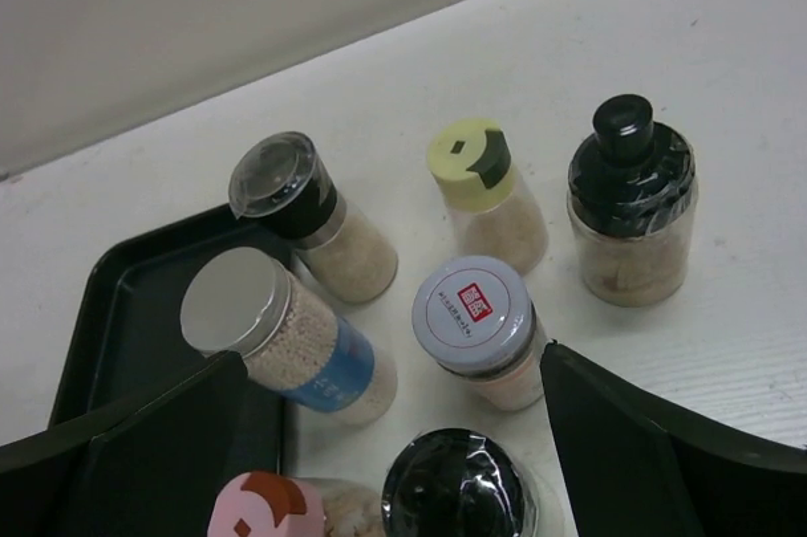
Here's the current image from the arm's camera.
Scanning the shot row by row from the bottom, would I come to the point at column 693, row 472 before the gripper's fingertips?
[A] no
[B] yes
[B] yes

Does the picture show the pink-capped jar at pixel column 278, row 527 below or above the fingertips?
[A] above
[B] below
[B] below

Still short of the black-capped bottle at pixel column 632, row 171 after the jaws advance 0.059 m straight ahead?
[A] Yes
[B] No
[A] Yes

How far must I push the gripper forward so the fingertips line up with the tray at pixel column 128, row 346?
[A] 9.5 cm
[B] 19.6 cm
[B] 19.6 cm

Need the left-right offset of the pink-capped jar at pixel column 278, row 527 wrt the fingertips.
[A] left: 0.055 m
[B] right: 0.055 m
[A] left: 0.055 m

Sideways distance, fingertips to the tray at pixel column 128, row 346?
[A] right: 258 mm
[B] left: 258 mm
[B] left: 258 mm

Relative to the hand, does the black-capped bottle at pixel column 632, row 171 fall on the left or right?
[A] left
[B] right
[B] right

